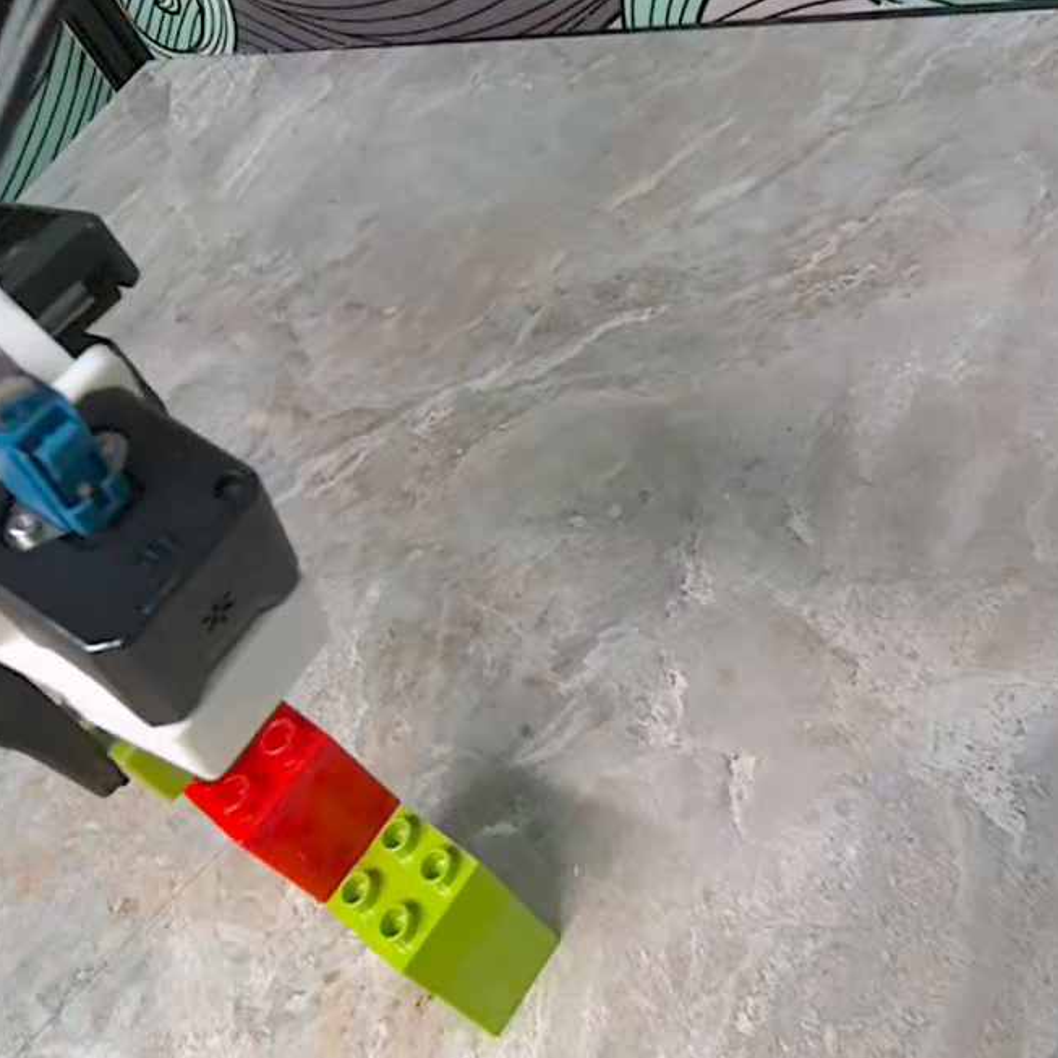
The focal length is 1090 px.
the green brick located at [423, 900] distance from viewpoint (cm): 28.7
